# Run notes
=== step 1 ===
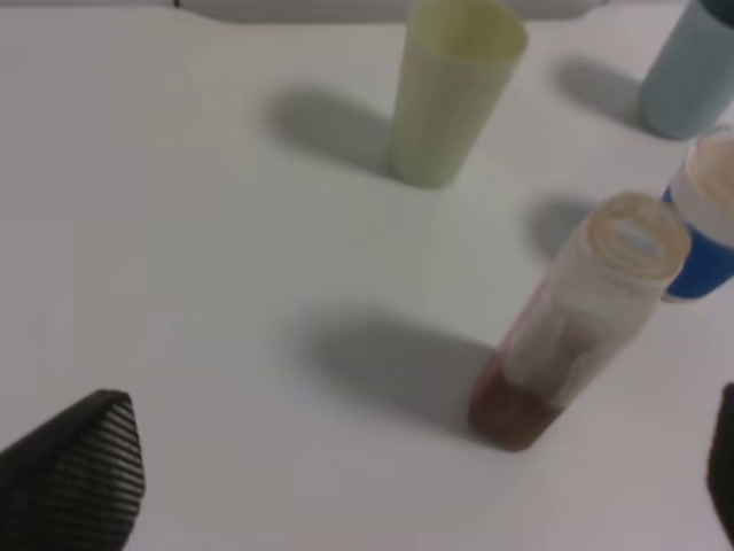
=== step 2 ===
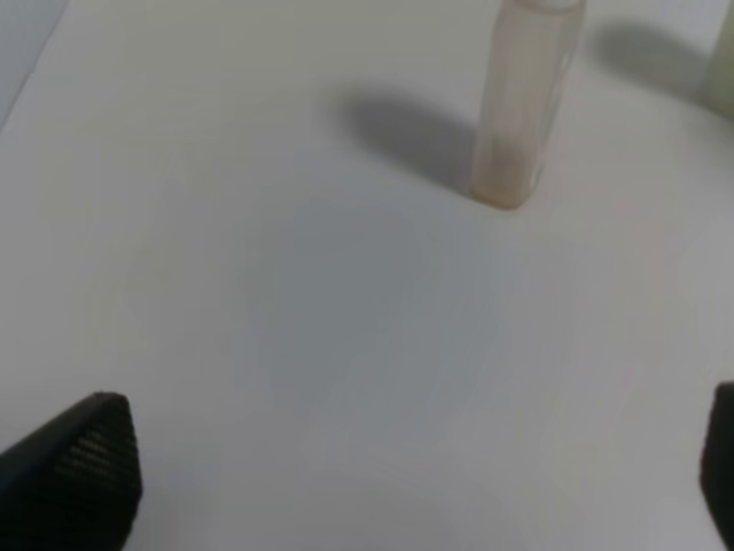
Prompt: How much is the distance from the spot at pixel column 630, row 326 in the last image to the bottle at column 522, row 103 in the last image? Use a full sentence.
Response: The distance of the spot at pixel column 630, row 326 in the last image from the bottle at column 522, row 103 in the last image is about 133 mm.

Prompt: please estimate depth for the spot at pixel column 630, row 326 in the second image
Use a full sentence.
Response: The z-distance from the camera to the spot at pixel column 630, row 326 in the second image is 375 mm.

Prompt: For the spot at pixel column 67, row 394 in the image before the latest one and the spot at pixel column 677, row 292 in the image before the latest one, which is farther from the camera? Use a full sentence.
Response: Between the spot at pixel column 67, row 394 in the image before the latest one and the spot at pixel column 677, row 292 in the image before the latest one, the one lying at greater depth is the spot at pixel column 677, row 292 in the image before the latest one.

